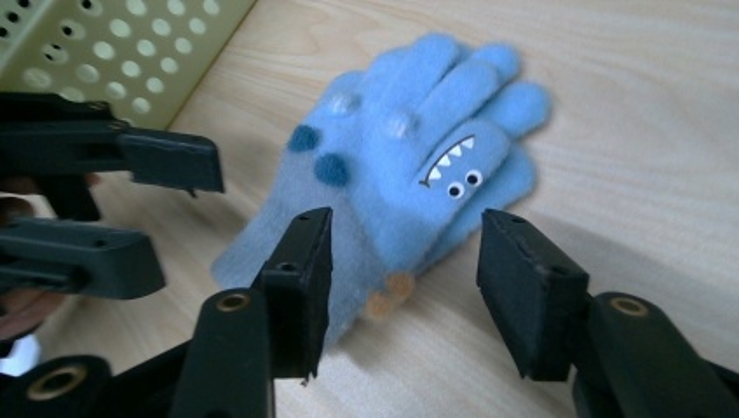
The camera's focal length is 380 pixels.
How far is the point at 405,352 from the point at 440,136 (inches)?
=> 3.2
Distance of the point at 88,262 from the lens (inches)?
=> 4.2
Tell me if the point at 440,136 is nearer to the camera than 10 inches. (yes/no)
=> yes
